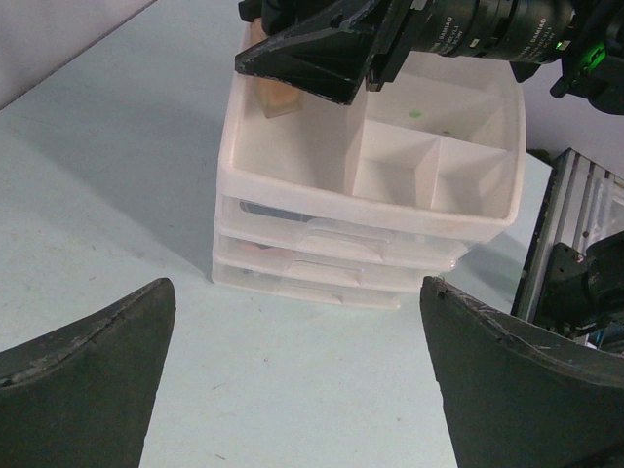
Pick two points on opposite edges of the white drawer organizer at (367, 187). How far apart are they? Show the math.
True size ~ 23.1 cm
Opposite edges: (220, 162), (519, 192)
Apparent size = sqrt((519 - 220)**2 + (192 - 162)**2) = 301 px
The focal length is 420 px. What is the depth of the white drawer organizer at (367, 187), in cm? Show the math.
Distance = focal length * true size / apparent size = 420 * 23.1 / 301 = 32.2 cm
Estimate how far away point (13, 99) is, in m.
0.551
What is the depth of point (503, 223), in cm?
32.6
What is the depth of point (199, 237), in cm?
51.2
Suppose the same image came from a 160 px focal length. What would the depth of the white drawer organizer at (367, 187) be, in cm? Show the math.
Distance = focal length * true size / apparent size = 160 * 23.1 / 301 = 12.3 cm
